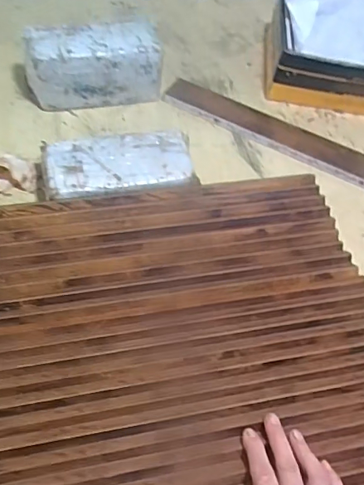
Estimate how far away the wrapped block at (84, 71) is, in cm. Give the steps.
Opposite edges: (24, 70), (161, 62)
Real size ≈ 22.9 cm
Size in the image = √((161 - 24)² + (70 - 62)²) = 137 px
Focal length ≈ 470 px
Depth = focal length · real size / size in the image = 470 · 22.9 / 137 = 78.6 cm
